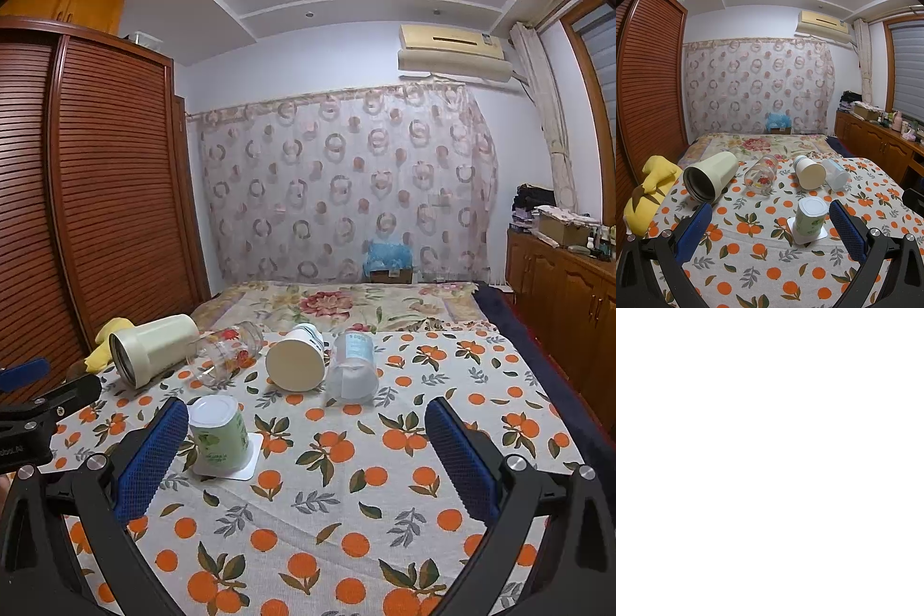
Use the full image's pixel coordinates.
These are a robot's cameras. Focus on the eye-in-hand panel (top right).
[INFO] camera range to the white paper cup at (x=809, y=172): 326 mm
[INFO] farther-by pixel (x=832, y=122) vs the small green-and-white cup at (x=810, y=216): 2129 mm
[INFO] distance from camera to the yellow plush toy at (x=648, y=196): 381 mm
